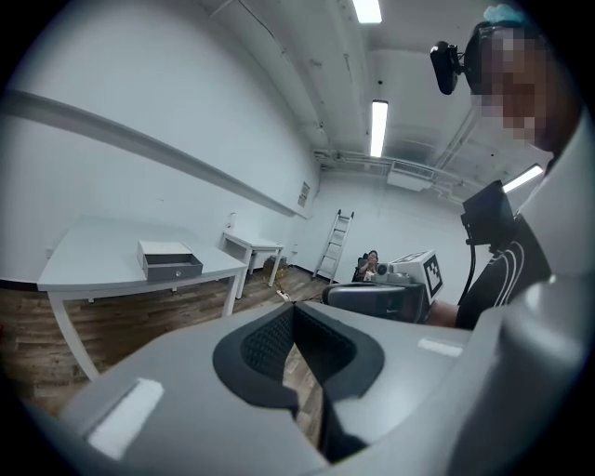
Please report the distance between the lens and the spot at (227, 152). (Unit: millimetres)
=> 1348
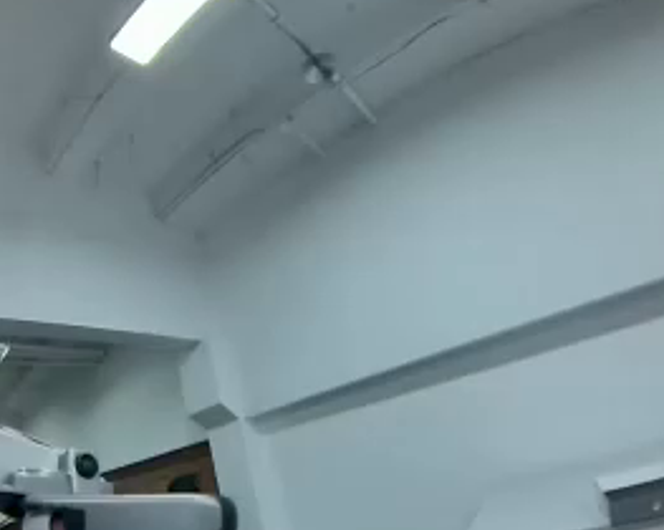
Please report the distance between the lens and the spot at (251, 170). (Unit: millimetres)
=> 2791
